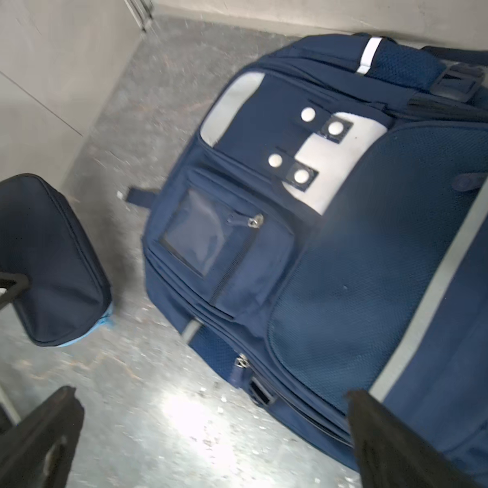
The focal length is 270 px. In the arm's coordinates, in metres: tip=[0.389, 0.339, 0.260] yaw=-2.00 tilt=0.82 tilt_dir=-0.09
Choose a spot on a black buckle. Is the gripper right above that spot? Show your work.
Black buckle: pixel (459, 72)
Going straight down, the gripper lands at: (282, 361)
Gap right in the picture ≈ 0.181 m
Gap up in the picture ≈ 0.243 m
Picture right, in the arm's axes = (cos(yaw), sin(yaw)) = (cos(-2.00), sin(-2.00)) = (-0.416, -0.909)
Picture up, in the arm's axes = (-sin(yaw), cos(yaw)) = (0.909, -0.416)
Move = gap right * picture right + gap up * picture up = 0.181 * (-0.416, -0.909) + 0.243 * (0.909, -0.416) = (0.146, -0.266) m
Target = tip + move = (0.389, 0.339) + (0.146, -0.266) = (0.535, 0.073) m
Length of the move = sqrt(0.146^2 + (-0.266)^2) = 0.303 m
Lined up (within 0.02 m)? 0.303 >= 0.02, so no
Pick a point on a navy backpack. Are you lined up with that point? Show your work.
Navy backpack: pixel (383, 236)
Going straight down, the gripper lands at: (282, 361)
Gap right in the picture ≈ 0.089 m
Gap up in the picture ≈ 0.090 m
Picture right, in the arm's axes = (cos(yaw), sin(yaw)) = (cos(-2.00), sin(-2.00)) = (-0.416, -0.909)
Picture up, in the arm's axes = (-sin(yaw), cos(yaw)) = (0.909, -0.416)
Move = gap right * picture right + gap up * picture up = 0.089 * (-0.416, -0.909) + 0.090 * (0.909, -0.416) = (0.045, -0.118) m
Target = tip + move = (0.389, 0.339) + (0.045, -0.118) = (0.434, 0.221) m
Length of the move = sqrt(0.045^2 + (-0.118)^2) = 0.126 m
Lined up (within 0.02 m)? 0.126 >= 0.02, so no
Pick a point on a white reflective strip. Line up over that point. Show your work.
White reflective strip: pixel (372, 44)
Going straight down, the gripper lands at: (282, 361)
Gap right in the picture ≈ 0.115 m
Gap up in the picture ≈ 0.301 m
Picture right, in the arm's axes = (cos(yaw), sin(yaw)) = (cos(-2.00), sin(-2.00)) = (-0.416, -0.909)
Picture up, in the arm's axes = (-sin(yaw), cos(yaw)) = (0.909, -0.416)
Move = gap right * picture right + gap up * picture up = 0.115 * (-0.416, -0.909) + 0.301 * (0.909, -0.416) = (0.226, -0.230) m
Target = tip + move = (0.389, 0.339) + (0.226, -0.230) = (0.615, 0.109) m
Length of the move = sqrt(0.226^2 + (-0.230)^2) = 0.322 m
Lined up to begin with (within 0.02 m)? 0.322 >= 0.02, so no
